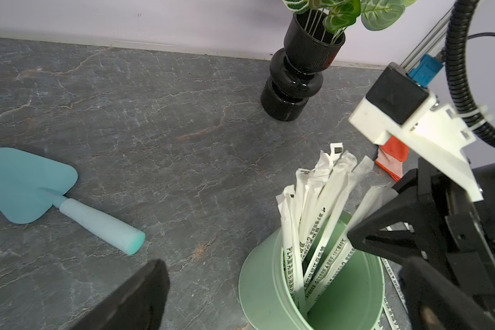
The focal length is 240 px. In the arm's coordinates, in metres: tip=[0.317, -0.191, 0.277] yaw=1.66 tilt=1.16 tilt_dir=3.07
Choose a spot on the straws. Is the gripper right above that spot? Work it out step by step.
Straws: at (319, 206)
Spot straight below the gripper: (201, 316)
Offset right in the image ≈ 0.061 m
Offset up in the image ≈ 0.061 m
Image right, in the arm's axes = (cos(yaw), sin(yaw)) = (cos(1.66), sin(1.66)) = (-0.089, 0.996)
Image up, in the arm's axes = (-sin(yaw), cos(yaw)) = (-0.996, -0.089)
Move = offset right × image right + offset up × image up = 0.061 × (-0.089, 0.996) + 0.061 × (-0.996, -0.089) = (-0.066, 0.055) m
Target = tip + move = (0.317, -0.191) + (-0.066, 0.055) = (0.251, -0.136) m
Length of the move = √((-0.066)² + 0.055²) = 0.086 m
Lined up (within 0.02 m)? 0.086 ≥ 0.02, so no
